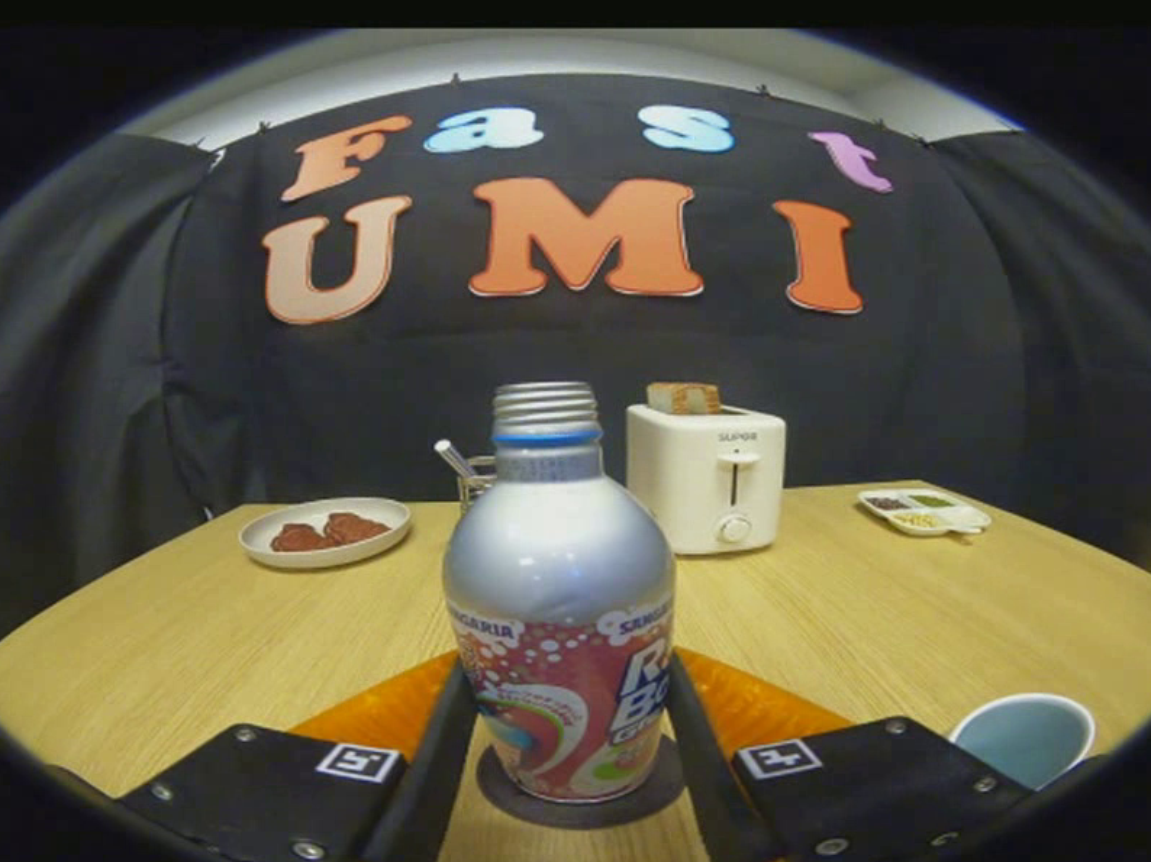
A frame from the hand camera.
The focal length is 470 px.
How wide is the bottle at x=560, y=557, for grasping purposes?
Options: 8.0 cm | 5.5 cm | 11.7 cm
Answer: 5.5 cm
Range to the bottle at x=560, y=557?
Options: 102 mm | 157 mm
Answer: 102 mm
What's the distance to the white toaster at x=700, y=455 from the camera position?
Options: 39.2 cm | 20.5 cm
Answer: 39.2 cm
